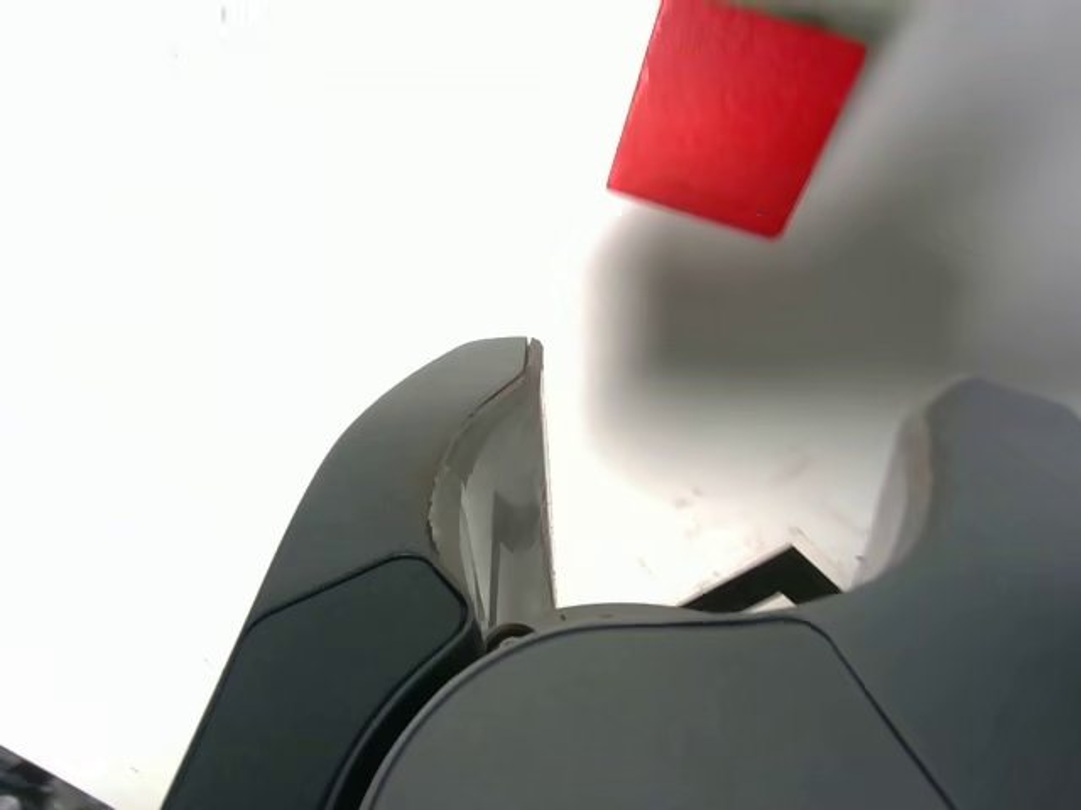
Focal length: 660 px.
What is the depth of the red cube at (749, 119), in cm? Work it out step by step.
True span ≈ 4.0 cm
Opposite edges: (639, 87), (825, 142)
Apparent span = √((825 − 639)² + (142 − 87)²) = 194 px
Depth = focal length × true span ÷ apparent span = 660 × 4.0 ÷ 194 = 13.6 cm
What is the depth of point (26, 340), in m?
0.26
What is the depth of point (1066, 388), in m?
0.19
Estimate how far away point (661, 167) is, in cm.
14.1
